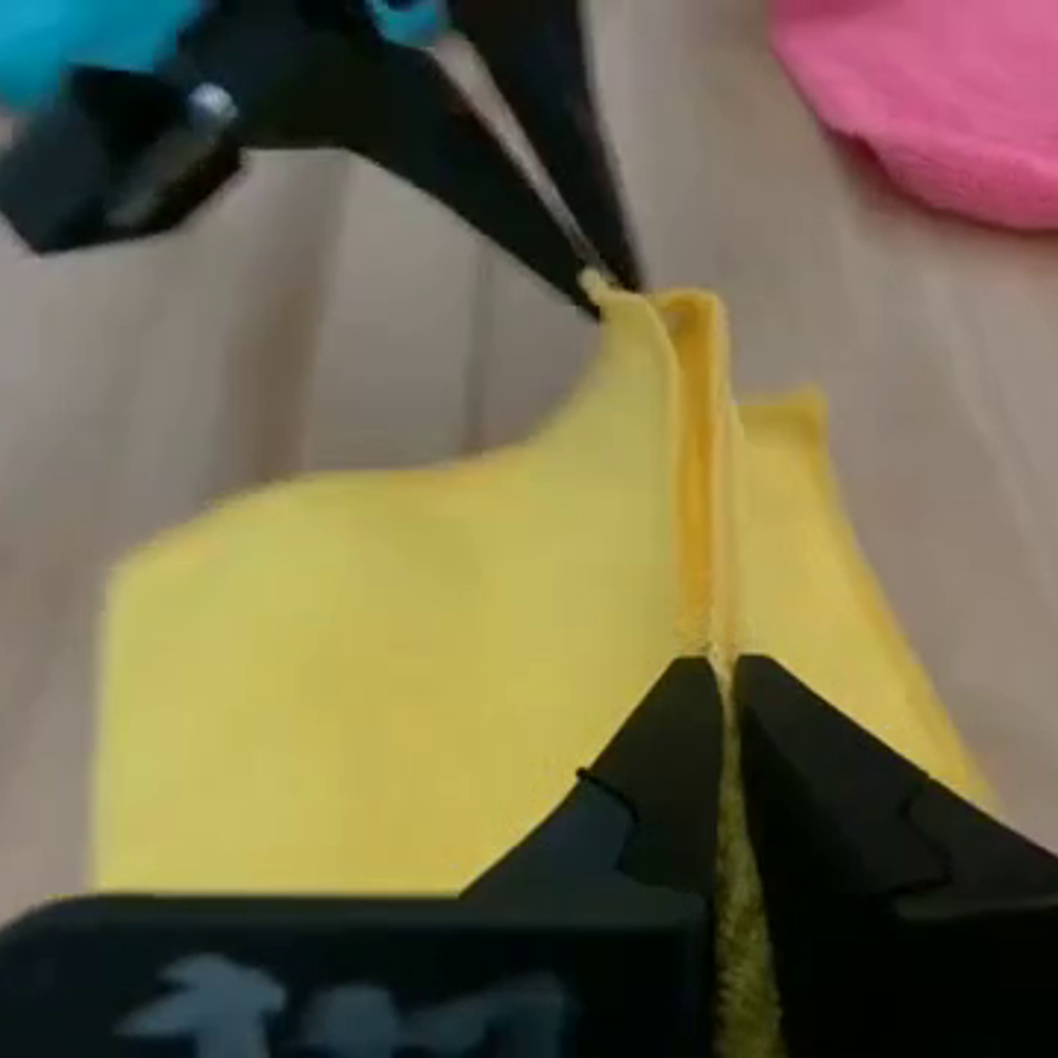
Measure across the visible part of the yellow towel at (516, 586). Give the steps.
Real size ≈ 15.8 cm
Opposite edges: (107, 656), (848, 530)
Apparent size = sqrt((848 - 107)^2 + (656 - 530)^2) = 752 px
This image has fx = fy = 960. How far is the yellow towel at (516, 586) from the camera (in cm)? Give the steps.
Depth = focal length * real size / apparent size = 960 * 15.8 / 752 = 20.2 cm
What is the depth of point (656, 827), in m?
0.066
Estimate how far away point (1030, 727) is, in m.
0.177
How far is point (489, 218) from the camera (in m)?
0.194
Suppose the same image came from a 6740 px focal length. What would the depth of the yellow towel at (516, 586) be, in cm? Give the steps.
Depth = focal length * real size / apparent size = 6740 * 15.8 / 752 = 141.6 cm
